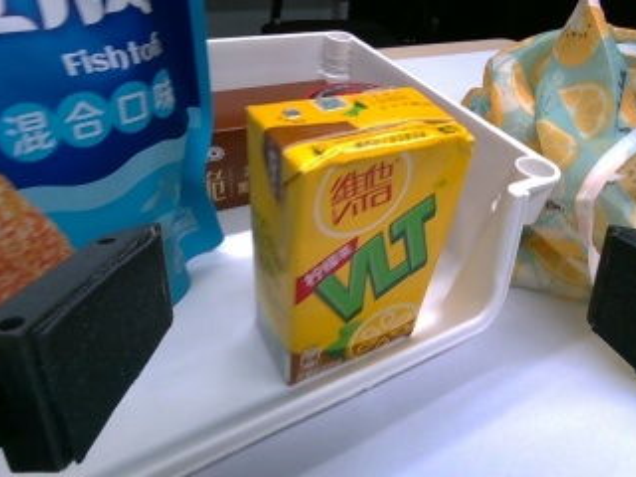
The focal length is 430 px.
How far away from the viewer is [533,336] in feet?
0.69

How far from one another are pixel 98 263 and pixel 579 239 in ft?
0.62

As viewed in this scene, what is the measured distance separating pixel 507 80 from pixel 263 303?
164 mm

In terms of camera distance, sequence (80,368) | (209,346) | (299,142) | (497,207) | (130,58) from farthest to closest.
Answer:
1. (209,346)
2. (497,207)
3. (130,58)
4. (299,142)
5. (80,368)

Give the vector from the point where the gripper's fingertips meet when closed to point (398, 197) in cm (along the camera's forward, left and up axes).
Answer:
(2.8, -0.8, 1.5)

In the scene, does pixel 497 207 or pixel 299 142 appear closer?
pixel 299 142

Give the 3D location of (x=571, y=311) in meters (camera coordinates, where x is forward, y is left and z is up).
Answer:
(0.223, -0.137, -0.039)

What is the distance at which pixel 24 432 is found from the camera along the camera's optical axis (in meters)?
0.07

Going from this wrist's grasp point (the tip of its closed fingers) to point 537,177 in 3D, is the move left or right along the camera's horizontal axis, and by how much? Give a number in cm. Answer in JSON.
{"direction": "right", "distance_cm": 7.2}

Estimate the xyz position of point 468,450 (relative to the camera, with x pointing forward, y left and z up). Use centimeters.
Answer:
(16.8, -6.0, -8.5)

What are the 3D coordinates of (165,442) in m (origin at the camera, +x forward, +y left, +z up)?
(0.165, 0.056, -0.076)

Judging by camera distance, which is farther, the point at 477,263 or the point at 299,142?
the point at 477,263

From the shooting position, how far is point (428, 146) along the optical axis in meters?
0.13

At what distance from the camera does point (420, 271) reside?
0.17 meters

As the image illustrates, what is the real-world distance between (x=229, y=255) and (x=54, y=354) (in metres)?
0.18

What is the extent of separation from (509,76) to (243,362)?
0.19 m

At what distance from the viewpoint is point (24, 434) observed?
6.5cm

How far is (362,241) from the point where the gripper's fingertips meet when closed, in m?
0.03

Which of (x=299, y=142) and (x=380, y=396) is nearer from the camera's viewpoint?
(x=299, y=142)

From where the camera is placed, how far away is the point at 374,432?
6.76 inches

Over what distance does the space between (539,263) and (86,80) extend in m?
0.21

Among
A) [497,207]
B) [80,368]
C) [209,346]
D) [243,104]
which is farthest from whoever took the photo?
[243,104]

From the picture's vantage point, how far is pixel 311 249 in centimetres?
13.6

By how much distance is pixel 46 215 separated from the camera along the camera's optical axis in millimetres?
145

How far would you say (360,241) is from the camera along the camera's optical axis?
0.474ft

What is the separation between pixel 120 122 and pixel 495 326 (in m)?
0.19

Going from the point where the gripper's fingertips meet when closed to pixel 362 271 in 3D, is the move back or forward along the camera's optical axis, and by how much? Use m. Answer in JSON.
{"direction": "forward", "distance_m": 0.044}
